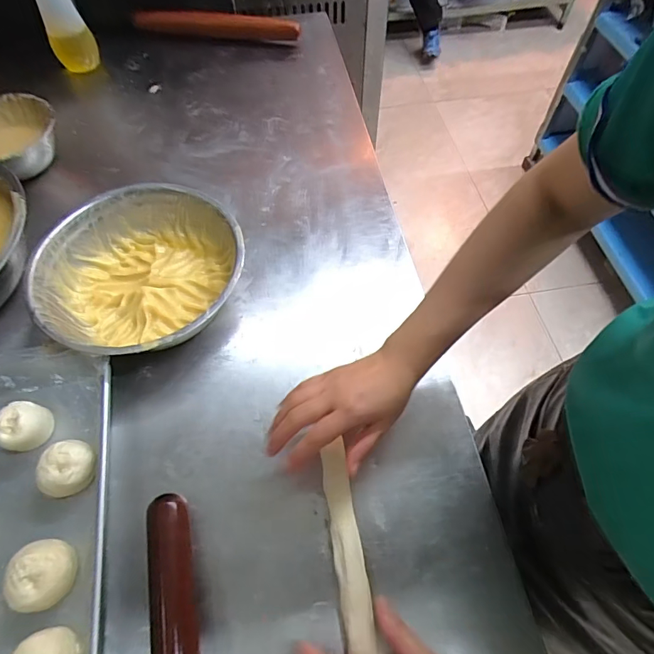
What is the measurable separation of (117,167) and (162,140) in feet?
0.293

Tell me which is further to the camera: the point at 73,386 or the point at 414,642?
the point at 73,386

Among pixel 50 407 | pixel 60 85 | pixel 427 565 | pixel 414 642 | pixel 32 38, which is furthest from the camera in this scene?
pixel 60 85

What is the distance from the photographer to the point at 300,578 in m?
0.423

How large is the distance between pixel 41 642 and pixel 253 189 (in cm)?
60.0

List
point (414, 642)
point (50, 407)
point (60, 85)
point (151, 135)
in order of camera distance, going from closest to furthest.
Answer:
1. point (414, 642)
2. point (50, 407)
3. point (151, 135)
4. point (60, 85)

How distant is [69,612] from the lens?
1.326 feet

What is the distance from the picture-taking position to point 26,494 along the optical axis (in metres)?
0.466

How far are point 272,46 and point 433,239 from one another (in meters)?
1.076

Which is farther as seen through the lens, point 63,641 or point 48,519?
point 48,519

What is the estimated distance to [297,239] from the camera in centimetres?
64.5

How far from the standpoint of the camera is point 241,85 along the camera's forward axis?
862mm

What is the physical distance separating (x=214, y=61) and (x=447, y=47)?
2015mm

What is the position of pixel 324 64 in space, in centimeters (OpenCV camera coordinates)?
(-0.6, -52.5, 87.2)

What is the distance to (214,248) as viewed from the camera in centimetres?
60.1

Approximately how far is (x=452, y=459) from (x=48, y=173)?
78.4 cm

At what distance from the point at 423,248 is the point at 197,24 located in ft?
3.702

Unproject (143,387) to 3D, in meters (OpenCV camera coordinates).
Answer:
(-0.222, 0.073, 0.526)

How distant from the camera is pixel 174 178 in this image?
70.6 cm

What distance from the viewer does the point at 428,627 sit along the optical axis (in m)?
0.404

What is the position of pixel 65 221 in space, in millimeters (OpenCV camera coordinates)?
(-343, -139, 570)

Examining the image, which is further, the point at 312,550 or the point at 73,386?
the point at 73,386

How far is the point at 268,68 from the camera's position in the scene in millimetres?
857
